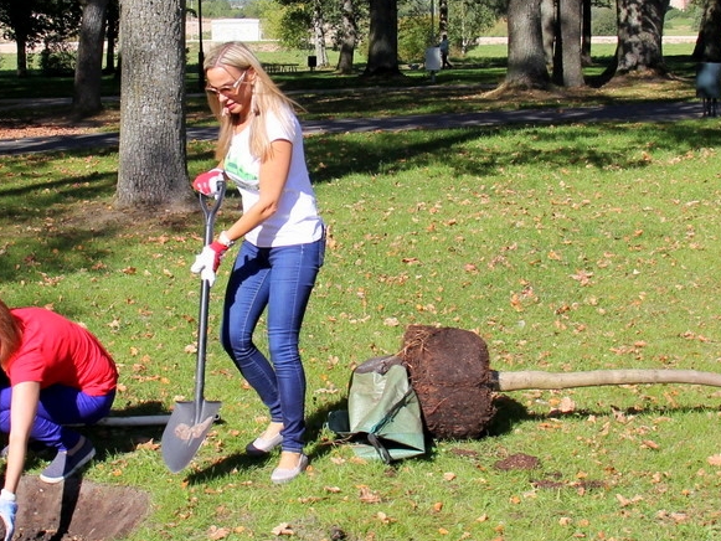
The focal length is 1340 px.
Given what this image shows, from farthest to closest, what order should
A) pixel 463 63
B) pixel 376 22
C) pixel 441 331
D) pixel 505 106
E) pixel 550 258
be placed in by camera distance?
1. pixel 463 63
2. pixel 376 22
3. pixel 505 106
4. pixel 550 258
5. pixel 441 331

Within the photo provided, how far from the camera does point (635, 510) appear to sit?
5896 mm

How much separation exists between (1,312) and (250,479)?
1.44 meters

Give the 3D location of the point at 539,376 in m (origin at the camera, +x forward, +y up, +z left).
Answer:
(6.84, -0.53, -0.89)

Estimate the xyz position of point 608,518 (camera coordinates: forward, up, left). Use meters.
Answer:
(5.82, -1.05, -1.05)

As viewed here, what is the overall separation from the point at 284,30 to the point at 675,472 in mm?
55069

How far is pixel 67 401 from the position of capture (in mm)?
5823

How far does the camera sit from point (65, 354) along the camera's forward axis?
5746mm

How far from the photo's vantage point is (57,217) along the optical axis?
1207cm

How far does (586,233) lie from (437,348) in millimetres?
4873

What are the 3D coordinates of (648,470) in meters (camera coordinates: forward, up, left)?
(6.36, -0.93, -1.33)

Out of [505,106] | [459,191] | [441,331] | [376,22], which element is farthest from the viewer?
[376,22]

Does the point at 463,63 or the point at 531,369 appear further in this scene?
the point at 463,63

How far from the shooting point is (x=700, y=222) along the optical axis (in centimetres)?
1173

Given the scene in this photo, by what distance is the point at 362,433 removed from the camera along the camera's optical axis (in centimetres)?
641

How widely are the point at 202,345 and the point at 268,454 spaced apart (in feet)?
2.20

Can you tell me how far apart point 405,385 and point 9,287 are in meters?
4.30

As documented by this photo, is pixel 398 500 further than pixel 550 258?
No

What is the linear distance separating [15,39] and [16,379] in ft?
120

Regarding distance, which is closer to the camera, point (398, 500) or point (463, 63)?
point (398, 500)

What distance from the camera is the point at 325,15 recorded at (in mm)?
56247

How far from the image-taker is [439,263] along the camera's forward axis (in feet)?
34.0

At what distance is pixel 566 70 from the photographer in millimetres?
24608
